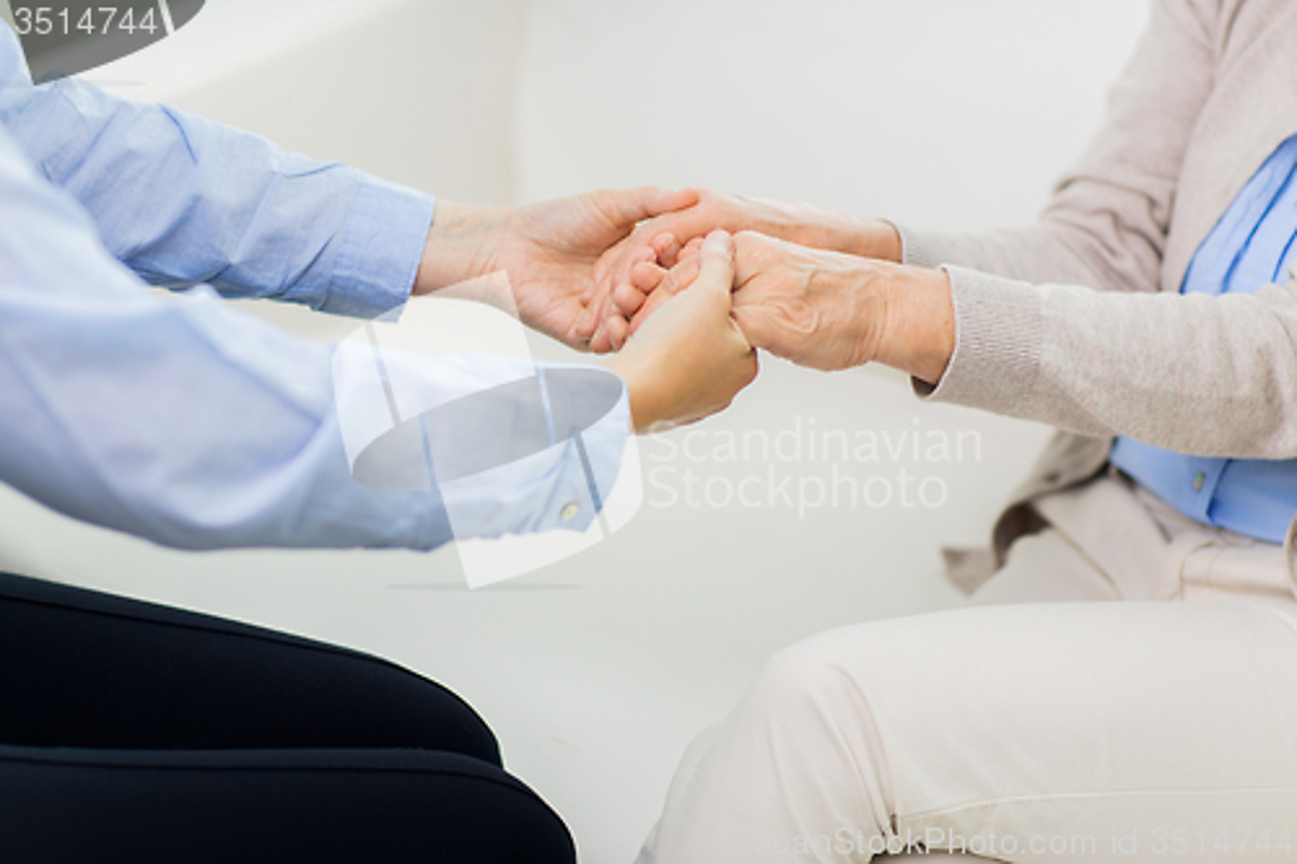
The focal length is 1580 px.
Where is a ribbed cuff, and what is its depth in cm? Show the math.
Position in the image: (992, 346)
Endpoints: (984, 408), (999, 278)
Span in the image = √((999 − 984)² + (408 − 278)²) = 131 px
Actual span ≈ 7.8 cm
Depth = focal length × actual span ÷ span in the image = 1580 × 7.8 ÷ 131 = 94.1 cm
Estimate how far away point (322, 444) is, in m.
0.71
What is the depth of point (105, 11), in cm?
131.0
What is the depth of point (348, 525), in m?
0.73
